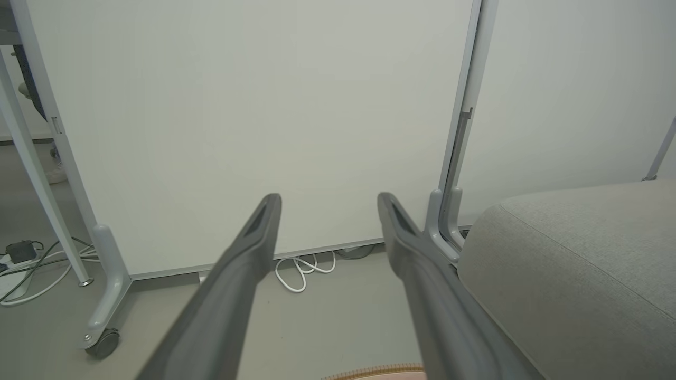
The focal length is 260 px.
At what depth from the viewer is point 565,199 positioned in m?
0.54

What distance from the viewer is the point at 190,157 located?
2.034 feet

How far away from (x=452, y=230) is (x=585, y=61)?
0.70 m

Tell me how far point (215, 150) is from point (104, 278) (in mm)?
609

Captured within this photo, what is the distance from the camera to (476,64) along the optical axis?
72.0 cm

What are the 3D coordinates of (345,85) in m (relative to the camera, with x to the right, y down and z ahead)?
(0.017, -0.246, 0.649)

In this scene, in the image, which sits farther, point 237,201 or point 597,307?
point 237,201

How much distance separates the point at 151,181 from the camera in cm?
61.8

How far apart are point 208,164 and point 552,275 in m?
0.74

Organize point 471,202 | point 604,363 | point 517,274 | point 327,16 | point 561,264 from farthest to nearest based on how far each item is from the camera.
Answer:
1. point 471,202
2. point 327,16
3. point 517,274
4. point 561,264
5. point 604,363

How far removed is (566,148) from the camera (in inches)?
36.84

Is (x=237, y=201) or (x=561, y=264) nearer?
(x=561, y=264)

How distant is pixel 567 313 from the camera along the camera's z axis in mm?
394

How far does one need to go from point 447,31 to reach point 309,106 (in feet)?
1.34

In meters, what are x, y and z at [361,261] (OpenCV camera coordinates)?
(0.078, 0.272, 0.891)

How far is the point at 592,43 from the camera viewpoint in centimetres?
77.5

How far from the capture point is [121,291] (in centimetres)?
65.8
